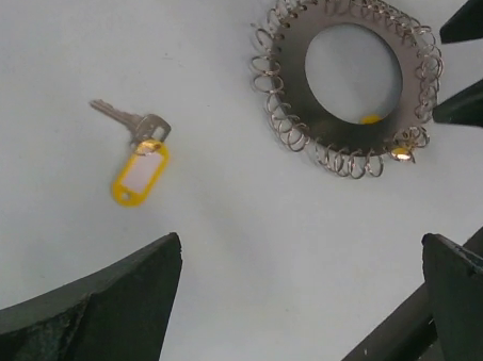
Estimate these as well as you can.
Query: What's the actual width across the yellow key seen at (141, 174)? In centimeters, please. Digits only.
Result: 2
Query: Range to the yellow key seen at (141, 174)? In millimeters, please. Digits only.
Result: 275
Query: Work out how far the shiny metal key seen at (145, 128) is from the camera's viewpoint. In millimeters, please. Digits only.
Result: 282
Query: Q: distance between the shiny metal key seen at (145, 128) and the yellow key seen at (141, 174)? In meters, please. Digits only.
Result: 0.03
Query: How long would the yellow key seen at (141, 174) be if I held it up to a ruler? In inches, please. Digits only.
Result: 2
